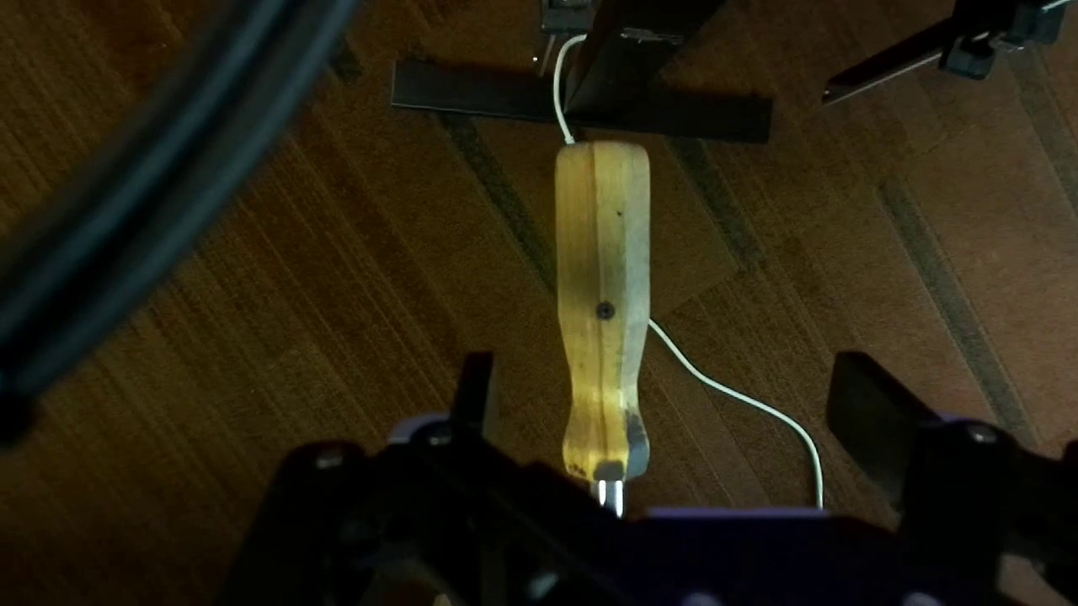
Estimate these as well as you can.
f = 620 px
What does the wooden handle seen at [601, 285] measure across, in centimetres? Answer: 3 cm
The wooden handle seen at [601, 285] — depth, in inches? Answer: 9 in
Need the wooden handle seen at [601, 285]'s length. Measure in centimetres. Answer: 13 cm
